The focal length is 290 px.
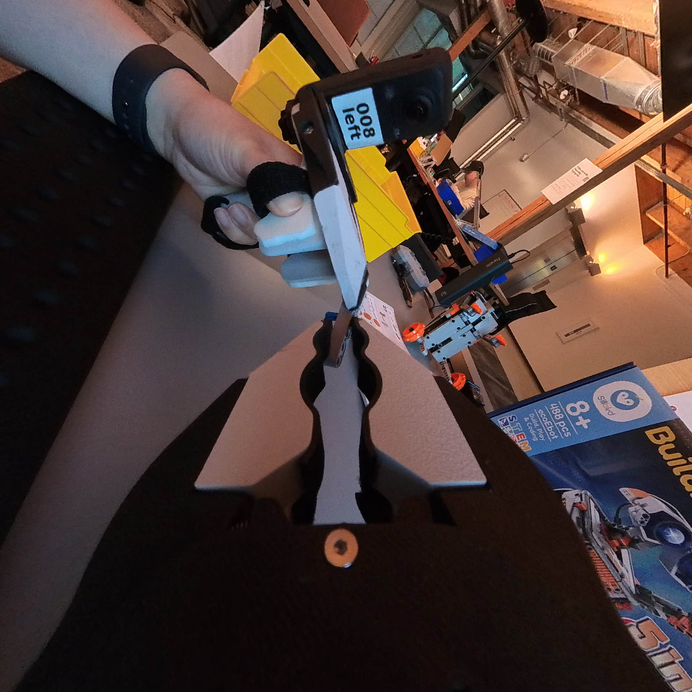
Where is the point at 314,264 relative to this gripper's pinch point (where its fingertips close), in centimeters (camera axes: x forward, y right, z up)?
(4.1, -1.9, 4.1)

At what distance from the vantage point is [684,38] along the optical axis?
204.6 cm

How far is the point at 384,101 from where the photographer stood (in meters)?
0.20

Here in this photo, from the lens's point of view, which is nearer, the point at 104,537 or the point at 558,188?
the point at 104,537

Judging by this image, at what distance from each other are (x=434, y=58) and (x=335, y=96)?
0.07m

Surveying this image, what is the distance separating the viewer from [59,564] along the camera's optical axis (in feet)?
0.37

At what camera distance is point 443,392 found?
89 mm

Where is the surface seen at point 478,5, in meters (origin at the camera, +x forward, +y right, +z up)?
(4.941, 2.248, 5.787)

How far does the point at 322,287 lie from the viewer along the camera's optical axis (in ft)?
1.18

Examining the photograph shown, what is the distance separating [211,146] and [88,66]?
9.2 cm

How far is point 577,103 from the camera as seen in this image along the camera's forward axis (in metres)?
4.42

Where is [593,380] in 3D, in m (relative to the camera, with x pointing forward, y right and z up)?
(0.335, 0.286, -0.039)

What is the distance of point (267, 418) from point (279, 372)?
0.79 inches

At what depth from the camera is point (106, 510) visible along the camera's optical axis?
129 mm

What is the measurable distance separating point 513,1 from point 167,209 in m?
7.90

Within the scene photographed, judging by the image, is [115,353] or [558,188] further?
[558,188]

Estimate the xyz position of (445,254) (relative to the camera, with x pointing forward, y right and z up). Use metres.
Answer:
(4.181, 1.435, 1.311)

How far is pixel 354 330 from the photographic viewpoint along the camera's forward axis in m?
0.12

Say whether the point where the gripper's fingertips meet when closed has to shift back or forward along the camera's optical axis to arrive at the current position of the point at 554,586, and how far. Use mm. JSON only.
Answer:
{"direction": "back", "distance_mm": 105}

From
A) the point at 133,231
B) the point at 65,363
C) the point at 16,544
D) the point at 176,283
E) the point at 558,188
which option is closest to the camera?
the point at 16,544

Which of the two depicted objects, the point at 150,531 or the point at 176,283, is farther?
the point at 176,283

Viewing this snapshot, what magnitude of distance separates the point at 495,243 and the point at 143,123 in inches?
99.04

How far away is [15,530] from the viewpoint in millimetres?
109

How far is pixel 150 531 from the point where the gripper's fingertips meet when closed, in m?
0.12

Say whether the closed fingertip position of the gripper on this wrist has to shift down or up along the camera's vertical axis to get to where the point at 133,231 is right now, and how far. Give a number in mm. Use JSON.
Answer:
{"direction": "up", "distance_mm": 60}

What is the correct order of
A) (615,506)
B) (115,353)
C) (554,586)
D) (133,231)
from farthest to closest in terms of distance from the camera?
(615,506) > (133,231) > (115,353) > (554,586)

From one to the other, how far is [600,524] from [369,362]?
0.35m
